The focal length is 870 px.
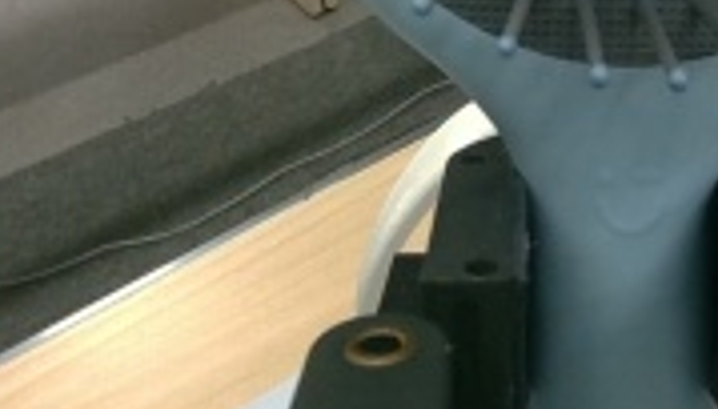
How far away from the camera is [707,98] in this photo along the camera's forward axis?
8.1 cm

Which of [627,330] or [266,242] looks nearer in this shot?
[627,330]

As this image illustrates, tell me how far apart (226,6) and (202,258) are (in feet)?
5.081

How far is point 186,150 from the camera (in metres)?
1.565

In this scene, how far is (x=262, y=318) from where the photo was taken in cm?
37.6

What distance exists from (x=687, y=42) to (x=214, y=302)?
0.327m

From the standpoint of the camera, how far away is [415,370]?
70 mm

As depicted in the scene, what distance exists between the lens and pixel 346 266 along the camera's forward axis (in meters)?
0.387

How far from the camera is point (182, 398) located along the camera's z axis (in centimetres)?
35.6

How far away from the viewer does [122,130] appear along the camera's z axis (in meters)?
1.638

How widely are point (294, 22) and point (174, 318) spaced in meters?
1.466

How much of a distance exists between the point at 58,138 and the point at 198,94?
0.244 metres

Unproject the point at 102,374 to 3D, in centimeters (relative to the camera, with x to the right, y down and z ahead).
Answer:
(-9.7, 6.6, 37.4)

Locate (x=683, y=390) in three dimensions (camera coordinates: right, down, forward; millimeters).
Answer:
(35, 21, 92)

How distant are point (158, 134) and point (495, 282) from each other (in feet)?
5.193

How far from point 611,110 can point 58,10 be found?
2.045 m

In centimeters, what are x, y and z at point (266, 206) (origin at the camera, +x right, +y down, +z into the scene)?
(-13.7, 0.1, 143.8)

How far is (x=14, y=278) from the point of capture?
1.424 metres

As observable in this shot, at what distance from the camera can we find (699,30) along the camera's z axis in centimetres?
7.9

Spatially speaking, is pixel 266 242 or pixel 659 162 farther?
pixel 266 242
